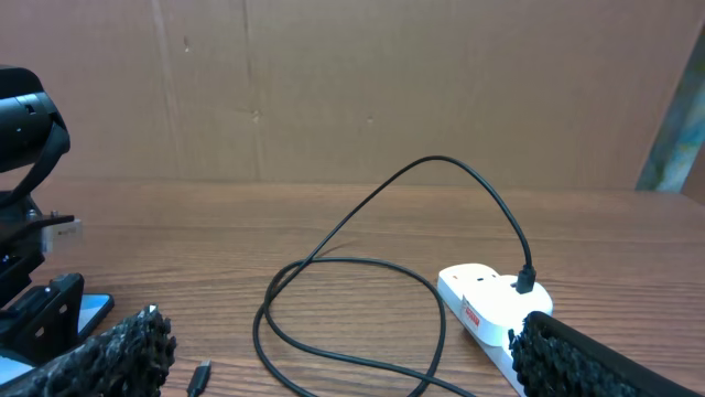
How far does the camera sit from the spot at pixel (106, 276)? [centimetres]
about 39.8cm
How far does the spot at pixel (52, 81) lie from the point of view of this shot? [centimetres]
about 58.1cm
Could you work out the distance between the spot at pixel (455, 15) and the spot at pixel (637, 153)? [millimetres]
about 389mm
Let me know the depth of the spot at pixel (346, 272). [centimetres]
about 40.7cm
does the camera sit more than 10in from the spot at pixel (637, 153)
yes
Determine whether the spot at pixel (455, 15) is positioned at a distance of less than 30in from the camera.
yes
